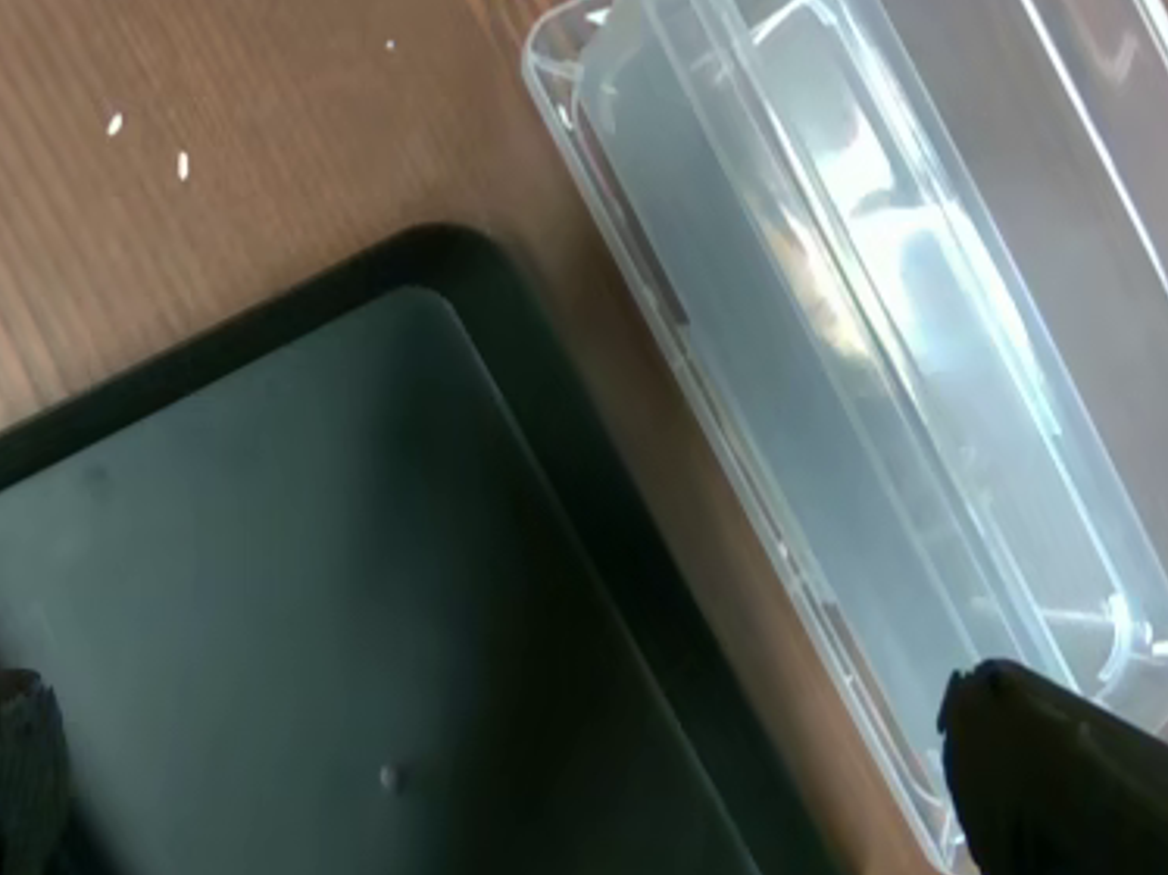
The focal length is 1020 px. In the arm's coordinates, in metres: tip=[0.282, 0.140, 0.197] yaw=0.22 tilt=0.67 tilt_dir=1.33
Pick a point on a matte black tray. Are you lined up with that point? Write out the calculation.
Matte black tray: pixel (307, 548)
Going straight down, the gripper lands at: (255, 570)
Offset right in the image ~ 0.015 m
Offset up in the image ~ 0.007 m
Image right, in the arm's axes = (cos(yaw), sin(yaw)) = (cos(0.22), sin(0.22)) = (0.976, 0.218)
Image up, in the arm's axes = (-sin(yaw), cos(yaw)) = (-0.218, 0.976)
Move = offset right * image right + offset up * image up = 0.015 * (0.976, 0.218) + 0.007 * (-0.218, 0.976) = (0.013, 0.010) m
New position = tip + move = (0.282, 0.140) + (0.013, 0.010) = (0.295, 0.150) m
Length of the move = sqrt(0.013**2 + 0.010**2) = 0.016 m
Lined up (within 0.02 m)? 0.016 < 0.02, so yes
